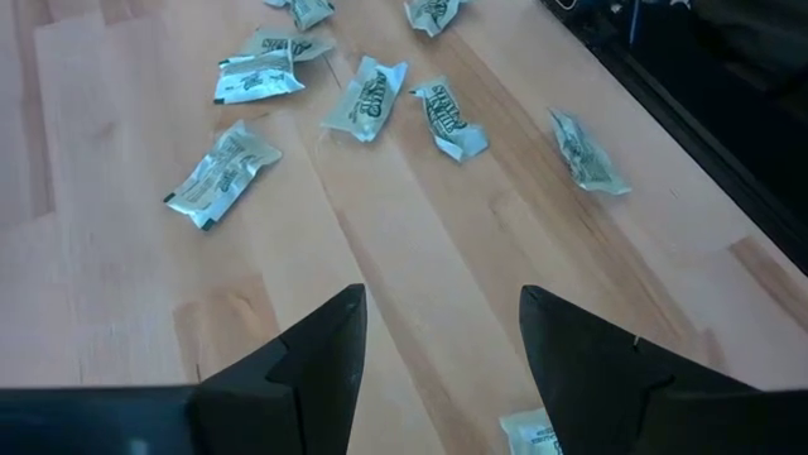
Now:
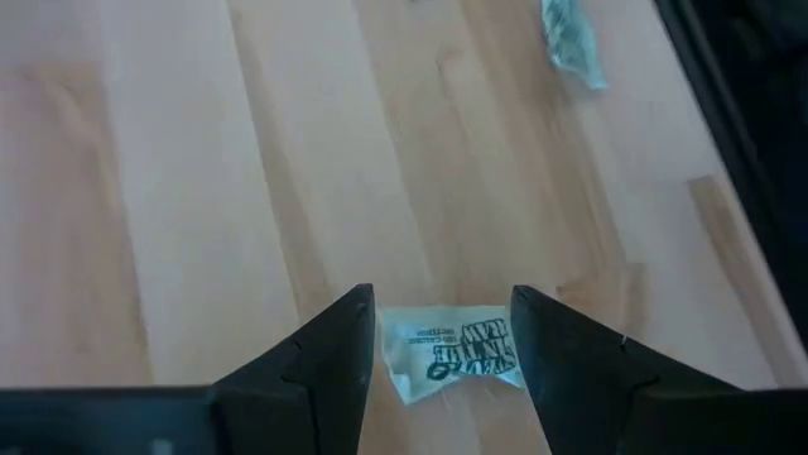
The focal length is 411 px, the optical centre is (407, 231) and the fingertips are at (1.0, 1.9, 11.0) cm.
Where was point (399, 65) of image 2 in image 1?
[462, 216]
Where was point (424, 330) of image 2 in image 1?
[542, 430]
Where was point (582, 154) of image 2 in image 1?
[627, 250]
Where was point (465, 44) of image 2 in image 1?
[507, 188]
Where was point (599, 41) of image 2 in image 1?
[612, 156]
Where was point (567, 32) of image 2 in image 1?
[584, 158]
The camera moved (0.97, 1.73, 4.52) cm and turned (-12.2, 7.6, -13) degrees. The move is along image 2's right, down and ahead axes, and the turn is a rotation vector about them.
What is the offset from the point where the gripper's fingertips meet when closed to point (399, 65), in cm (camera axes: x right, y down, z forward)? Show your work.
In image 1: (462, 216)
Lens distortion: small
With the camera's turn undone = (462, 216) rotated by (12.2, -7.6, 13) degrees = (420, 135)
Parallax in y = 135 - 65 = 70 px
Pixels from centre = 135 - 231 = -96 px
Depth = (focal length × move down - pixels from centre × move ahead) / parallax = (411 × 1.73 - (-96) × 4.52) / 70 = (711.03 - (-433.92)) / 70 = 1144.95 / 70 = 16.4 cm
Right of the camera = (x - centre x) × depth / focal length = (399 - 407) × 16.4 / 411 = -0.3 cm
Down from the camera = (y - centre y) × depth / focal length = (65 - 231) × 16.4 / 411 = -6.6 cm
Offset = (right, down, depth) - fingertips = (-0.3, -6.6, 16.4) - (1.0, 1.9, 11.0) = (-1.3, -8.5, 5.4) cm
Between the fingers? no
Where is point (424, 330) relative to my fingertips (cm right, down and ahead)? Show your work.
In image 1: (542, 430)
Lens distortion: small
With the camera's turn undone = (542, 430) rotated by (12.2, -7.6, 13) degrees = (443, 344)
Parallax in x = 443 - 424 = 19 px
Pixels from centre = 443 - 407 = 36 px
Depth = (focal length × move right - pixels from centre × move ahead) / parallax = (411 × 0.97 - 36 × 4.52) / 19 = (398.67 - 162.72) / 19 = 235.95 / 19 = 12.4 cm
Right of the camera = (x - centre x) × depth / focal length = (424 - 407) × 12.4 / 411 = 0.5 cm
Down from the camera = (y - centre y) × depth / focal length = (330 - 231) × 12.4 / 411 = 3.0 cm
Offset = (right, down, depth) - fingertips = (0.5, 3.0, 12.4) - (1.0, 1.9, 11.0) = (-0.5, 1.1, 1.4) cm
Between the fingers? maybe
